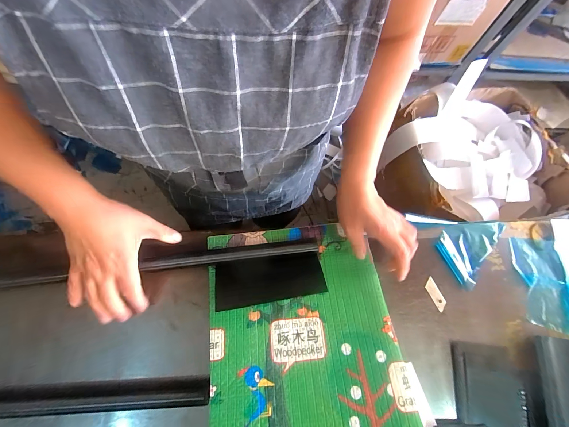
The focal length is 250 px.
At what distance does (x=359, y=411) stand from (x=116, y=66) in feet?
1.339

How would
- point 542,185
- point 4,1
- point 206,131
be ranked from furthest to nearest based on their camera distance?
point 542,185 > point 206,131 > point 4,1

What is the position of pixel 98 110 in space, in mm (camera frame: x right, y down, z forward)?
(-130, -72, 176)

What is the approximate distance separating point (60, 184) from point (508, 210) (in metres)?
1.295

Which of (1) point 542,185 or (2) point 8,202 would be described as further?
(2) point 8,202

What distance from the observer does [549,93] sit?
0.966 meters

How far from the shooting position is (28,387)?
317mm

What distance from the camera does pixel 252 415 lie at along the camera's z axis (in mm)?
298

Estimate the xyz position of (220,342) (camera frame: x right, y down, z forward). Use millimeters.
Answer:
(-85, 171, 334)

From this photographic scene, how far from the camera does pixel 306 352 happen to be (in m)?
0.333

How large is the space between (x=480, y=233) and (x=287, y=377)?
0.399 m

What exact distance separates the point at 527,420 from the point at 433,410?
125mm

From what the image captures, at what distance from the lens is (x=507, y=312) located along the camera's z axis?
401 millimetres

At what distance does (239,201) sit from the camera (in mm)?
495

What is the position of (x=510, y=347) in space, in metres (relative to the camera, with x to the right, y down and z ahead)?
(0.339, 0.201, 0.378)

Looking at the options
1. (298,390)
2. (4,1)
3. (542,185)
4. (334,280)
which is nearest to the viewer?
(4,1)

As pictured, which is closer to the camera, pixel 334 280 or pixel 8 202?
pixel 334 280

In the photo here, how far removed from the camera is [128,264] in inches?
12.45

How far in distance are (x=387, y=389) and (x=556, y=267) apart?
388mm

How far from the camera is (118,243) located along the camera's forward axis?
12.18 inches

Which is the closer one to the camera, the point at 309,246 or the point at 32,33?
the point at 32,33

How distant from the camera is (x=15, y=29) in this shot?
5.38 inches

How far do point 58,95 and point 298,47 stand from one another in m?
0.163
